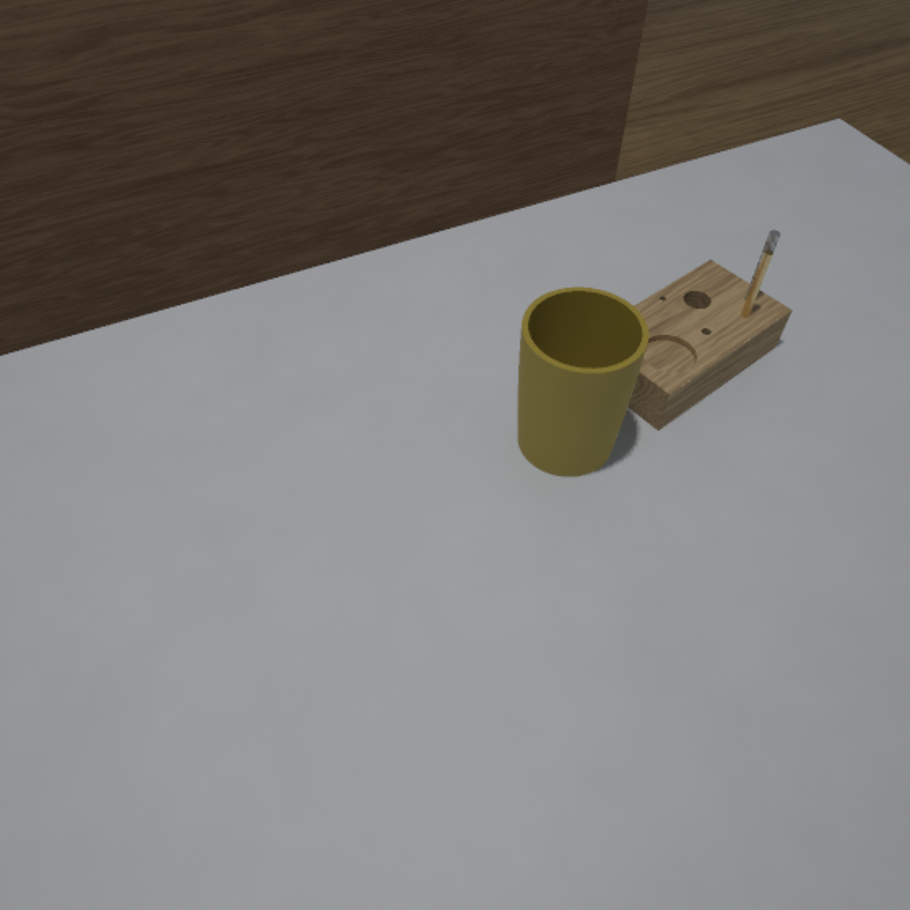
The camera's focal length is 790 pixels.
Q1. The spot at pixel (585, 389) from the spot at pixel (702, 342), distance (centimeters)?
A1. ~13cm

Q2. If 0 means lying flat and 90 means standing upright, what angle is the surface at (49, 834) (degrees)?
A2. ~0 deg

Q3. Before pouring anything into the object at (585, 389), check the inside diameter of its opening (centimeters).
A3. ~6cm

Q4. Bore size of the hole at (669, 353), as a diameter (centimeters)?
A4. ~3cm

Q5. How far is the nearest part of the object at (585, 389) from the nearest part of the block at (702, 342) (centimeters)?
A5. ~2cm

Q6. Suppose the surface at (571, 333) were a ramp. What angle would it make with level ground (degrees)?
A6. ~88 deg

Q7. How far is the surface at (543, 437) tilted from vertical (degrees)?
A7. ~3 deg

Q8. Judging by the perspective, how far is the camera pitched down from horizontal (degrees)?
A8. ~51 deg

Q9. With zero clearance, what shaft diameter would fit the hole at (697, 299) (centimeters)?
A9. ~2cm

